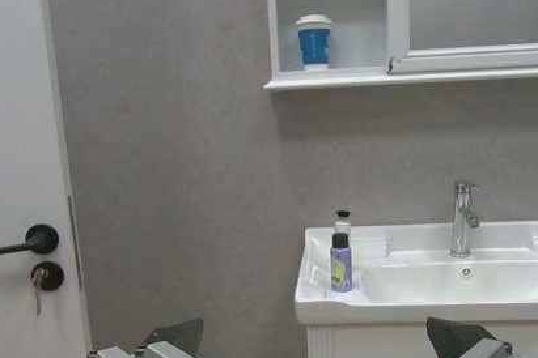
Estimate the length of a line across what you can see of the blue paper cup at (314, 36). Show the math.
Real size ≈ 12.6 cm
Opposite edges: (314, 15), (314, 69)
Apparent size = 69 − 15 = 54 px
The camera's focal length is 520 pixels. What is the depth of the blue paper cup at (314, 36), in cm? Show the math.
Distance = focal length × real size ÷ apparent size = 520 × 12.6 ÷ 54 = 121.3 cm
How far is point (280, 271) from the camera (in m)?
1.435
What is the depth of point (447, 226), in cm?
135.7
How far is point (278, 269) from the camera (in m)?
1.434
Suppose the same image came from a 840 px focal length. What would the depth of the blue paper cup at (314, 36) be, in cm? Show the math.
Distance = focal length × real size ÷ apparent size = 840 × 12.6 ÷ 54 = 196.0 cm
